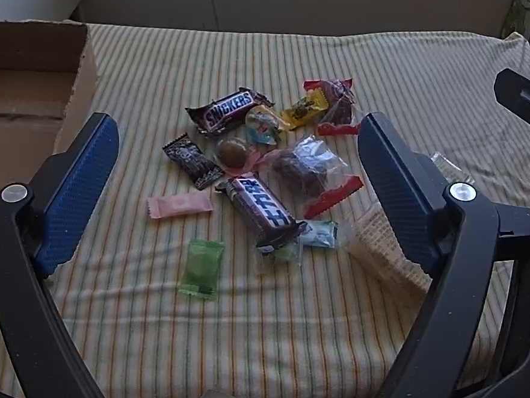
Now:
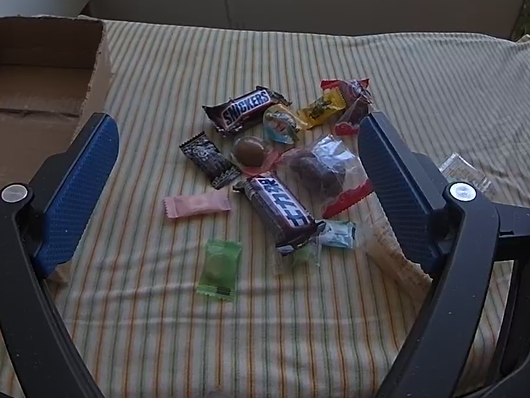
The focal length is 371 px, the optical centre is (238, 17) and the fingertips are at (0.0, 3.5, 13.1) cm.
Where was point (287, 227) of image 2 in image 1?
[268, 227]
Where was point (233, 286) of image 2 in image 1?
[215, 285]
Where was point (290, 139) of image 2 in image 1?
[273, 140]
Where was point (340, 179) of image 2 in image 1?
[322, 179]
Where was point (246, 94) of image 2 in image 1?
[229, 95]
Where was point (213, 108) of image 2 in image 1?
[196, 110]
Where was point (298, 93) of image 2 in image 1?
[282, 94]
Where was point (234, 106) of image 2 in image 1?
[217, 107]
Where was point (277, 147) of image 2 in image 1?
[259, 147]
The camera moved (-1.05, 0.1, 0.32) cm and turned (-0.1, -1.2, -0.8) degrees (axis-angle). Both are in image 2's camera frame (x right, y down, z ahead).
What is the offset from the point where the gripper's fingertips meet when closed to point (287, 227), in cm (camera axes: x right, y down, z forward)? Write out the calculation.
Match in image 1: (268, 227)
Lens distortion: too large to triangulate
Depth by eye: about 22.1 cm
Right of the camera: about 3.3 cm
Down from the camera: about 14.2 cm
From the fingertips = (right, down, depth) - fingertips = (3.3, 14.2, 22.1) - (0.0, 3.5, 13.1) = (3.3, 10.7, 9.0) cm
Between the fingers? no
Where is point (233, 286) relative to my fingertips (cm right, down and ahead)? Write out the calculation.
Match in image 1: (215, 285)
Lens distortion: too large to triangulate
Depth by eye: about 19.6 cm
Right of the camera: about -0.3 cm
Down from the camera: about 17.6 cm
From the fingertips = (right, down, depth) - fingertips = (-0.3, 17.6, 19.6) - (0.0, 3.5, 13.1) = (-0.3, 14.1, 6.5) cm
Between the fingers? no
